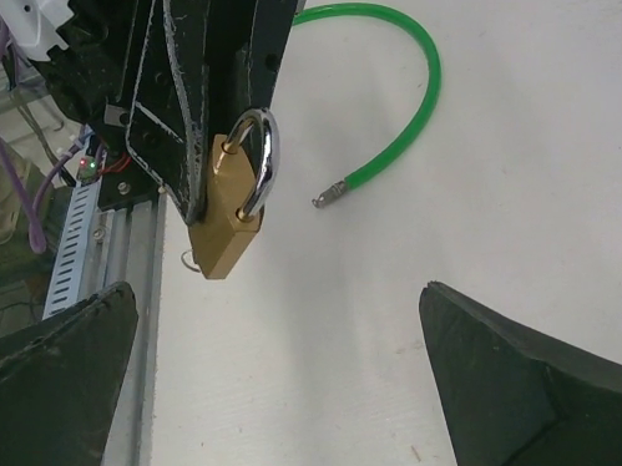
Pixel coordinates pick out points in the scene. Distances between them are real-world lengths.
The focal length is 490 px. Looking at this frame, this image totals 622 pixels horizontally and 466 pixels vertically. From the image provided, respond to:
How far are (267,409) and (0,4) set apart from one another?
392mm

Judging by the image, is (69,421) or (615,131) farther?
(615,131)

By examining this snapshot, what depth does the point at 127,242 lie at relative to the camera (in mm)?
477

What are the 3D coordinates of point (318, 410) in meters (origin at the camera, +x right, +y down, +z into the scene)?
(0.005, 0.120, 0.326)

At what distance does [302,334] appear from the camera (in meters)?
0.36

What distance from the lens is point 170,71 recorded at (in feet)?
0.74

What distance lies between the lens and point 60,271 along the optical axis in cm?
47.7

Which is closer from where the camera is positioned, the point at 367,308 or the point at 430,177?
the point at 367,308

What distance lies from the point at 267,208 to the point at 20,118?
584 millimetres

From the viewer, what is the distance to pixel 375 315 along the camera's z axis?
1.164ft

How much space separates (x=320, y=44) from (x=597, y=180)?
1.105 ft

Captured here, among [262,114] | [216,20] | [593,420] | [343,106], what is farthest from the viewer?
[343,106]

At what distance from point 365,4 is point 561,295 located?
16.04 inches

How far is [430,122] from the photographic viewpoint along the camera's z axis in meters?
0.45

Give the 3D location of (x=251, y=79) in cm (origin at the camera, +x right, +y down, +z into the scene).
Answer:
(-2.7, -7.0, 21.9)

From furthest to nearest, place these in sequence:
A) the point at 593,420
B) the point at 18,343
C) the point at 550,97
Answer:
the point at 550,97 > the point at 18,343 > the point at 593,420

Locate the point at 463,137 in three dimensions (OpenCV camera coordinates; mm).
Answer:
(132, -83, 429)

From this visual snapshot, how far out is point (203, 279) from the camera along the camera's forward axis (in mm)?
416

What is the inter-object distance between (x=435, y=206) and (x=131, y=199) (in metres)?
0.30

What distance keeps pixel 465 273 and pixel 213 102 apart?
0.719 ft

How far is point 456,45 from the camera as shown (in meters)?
0.50

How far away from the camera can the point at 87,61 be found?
35.3 cm

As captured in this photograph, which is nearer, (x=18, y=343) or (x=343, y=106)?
(x=18, y=343)
